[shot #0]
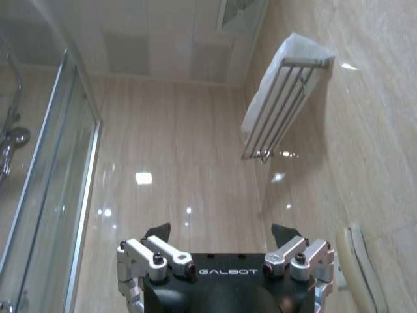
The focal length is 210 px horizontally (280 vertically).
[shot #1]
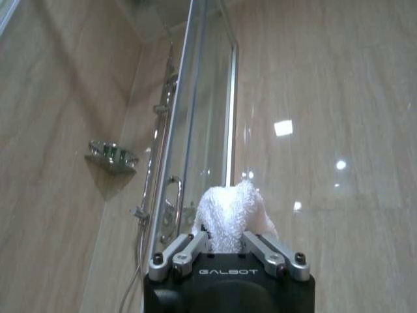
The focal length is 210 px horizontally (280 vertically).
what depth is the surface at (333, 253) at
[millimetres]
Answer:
About 799 millimeters
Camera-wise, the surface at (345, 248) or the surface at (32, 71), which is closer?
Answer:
The surface at (345, 248)
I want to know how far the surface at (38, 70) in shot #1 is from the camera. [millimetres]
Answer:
About 1079 millimeters
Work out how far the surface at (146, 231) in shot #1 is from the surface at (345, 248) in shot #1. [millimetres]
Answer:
About 936 millimeters
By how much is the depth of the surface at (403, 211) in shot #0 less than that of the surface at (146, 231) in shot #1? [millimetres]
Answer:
591 millimeters
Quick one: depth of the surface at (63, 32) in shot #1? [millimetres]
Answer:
About 1213 millimeters
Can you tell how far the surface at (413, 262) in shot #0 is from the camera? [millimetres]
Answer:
About 540 millimeters
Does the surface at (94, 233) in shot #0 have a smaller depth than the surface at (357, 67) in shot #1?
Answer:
No
